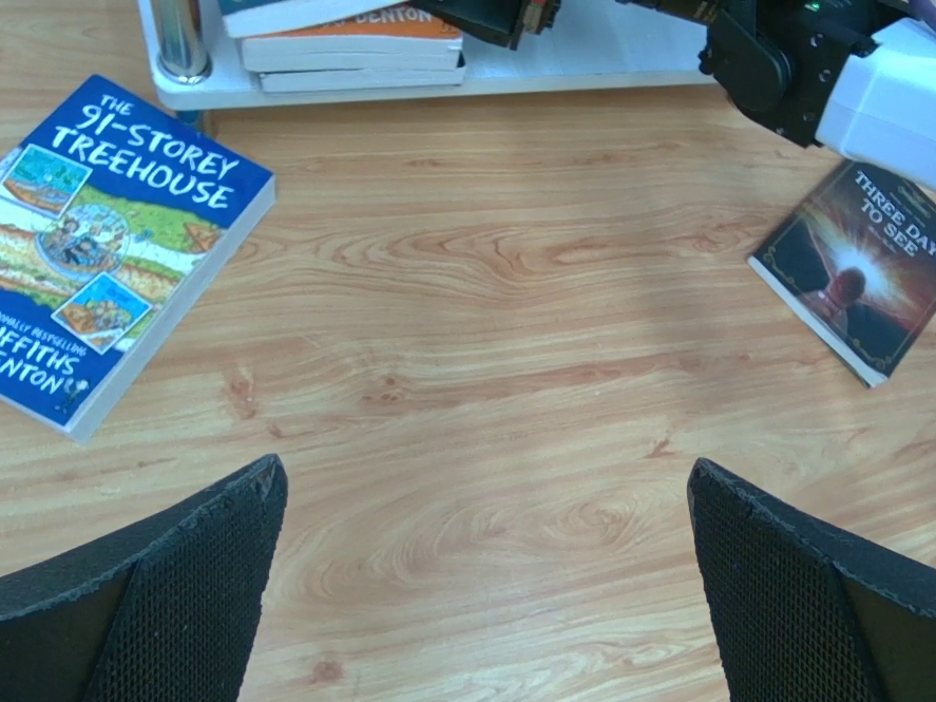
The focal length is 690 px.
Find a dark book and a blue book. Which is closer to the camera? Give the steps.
Dark book: pixel (871, 266), depth ≈ 58.4 cm
Blue book: pixel (59, 246), depth ≈ 39.0 cm
Compare the depths: 39.0 < 58.4
Answer: blue book
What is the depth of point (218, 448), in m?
0.405
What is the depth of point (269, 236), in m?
0.454
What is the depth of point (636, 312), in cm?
51.6
